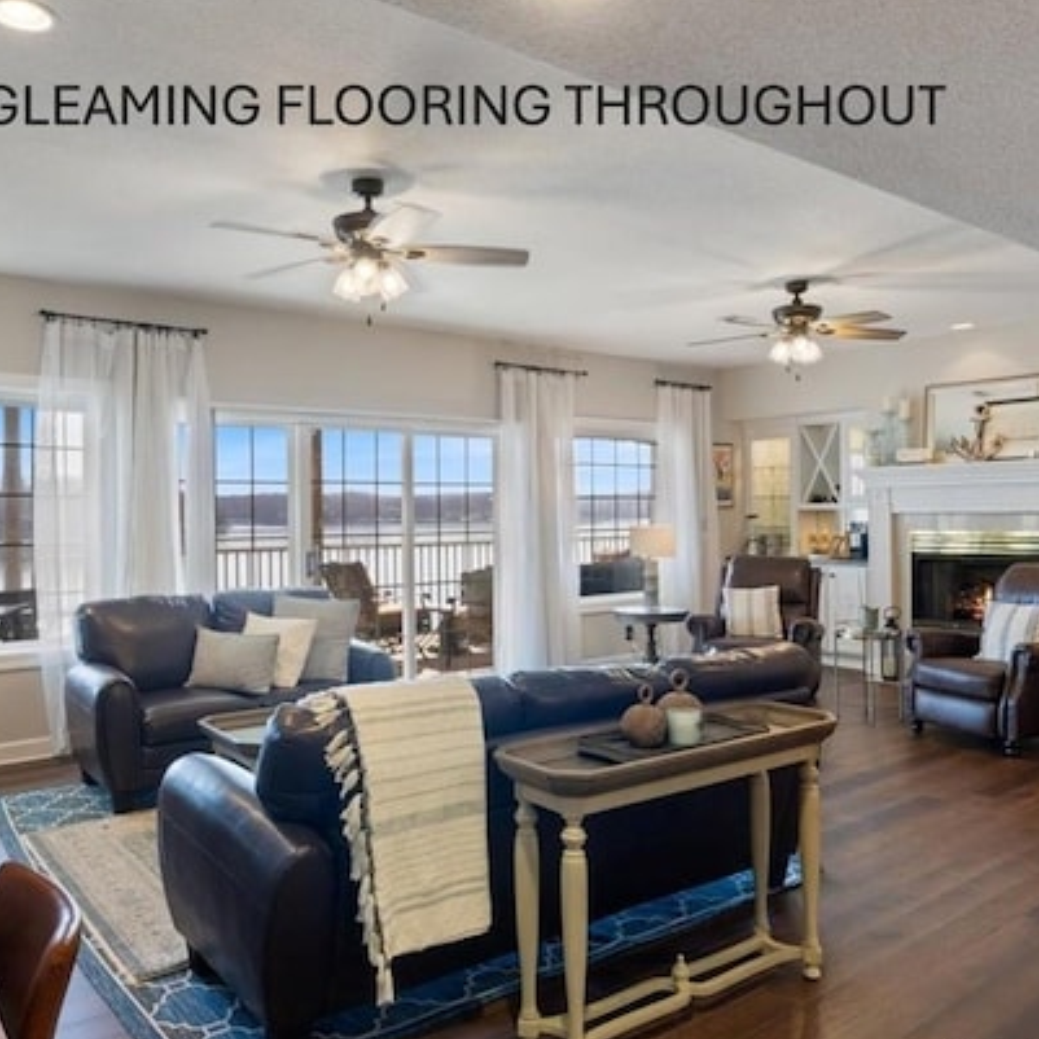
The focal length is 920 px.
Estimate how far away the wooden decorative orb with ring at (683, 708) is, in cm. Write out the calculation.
Opposite edges: (673, 670), (692, 746)
Physical size ≈ 21.1 cm
Size in the image = sqrt((692 - 673)^2 + (746 - 670)^2) = 78 px
Depth = focal length * physical size / size in the image = 920 * 21.1 / 78 = 248.9 cm
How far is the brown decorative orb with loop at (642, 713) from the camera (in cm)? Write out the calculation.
Opposite edges: (643, 685), (643, 748)
Physical size ≈ 17.0 cm
Size in the image = 748 - 685 = 63 px
Depth = focal length * physical size / size in the image = 920 * 17.0 / 63 = 248.3 cm
